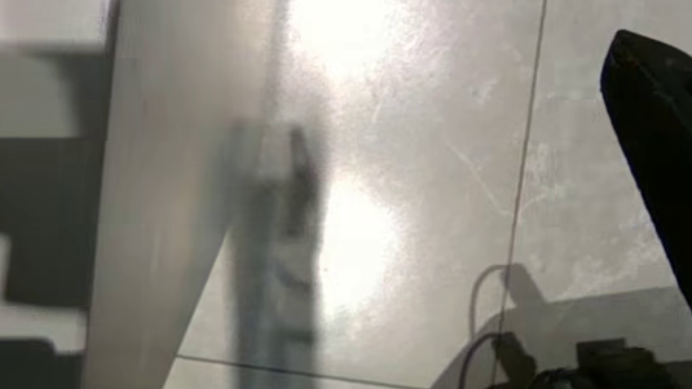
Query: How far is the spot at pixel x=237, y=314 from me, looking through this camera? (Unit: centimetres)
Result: About 86.1 cm from the camera.
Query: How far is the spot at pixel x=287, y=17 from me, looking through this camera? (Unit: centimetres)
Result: About 81.8 cm from the camera.
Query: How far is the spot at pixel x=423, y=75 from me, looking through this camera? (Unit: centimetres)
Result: About 83.7 cm from the camera.
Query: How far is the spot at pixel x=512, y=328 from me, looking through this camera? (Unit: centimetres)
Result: About 88.9 cm from the camera.
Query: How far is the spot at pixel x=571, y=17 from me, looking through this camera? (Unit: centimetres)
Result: About 83.4 cm from the camera.
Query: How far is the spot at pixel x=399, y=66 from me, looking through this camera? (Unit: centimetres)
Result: About 83.3 cm from the camera.
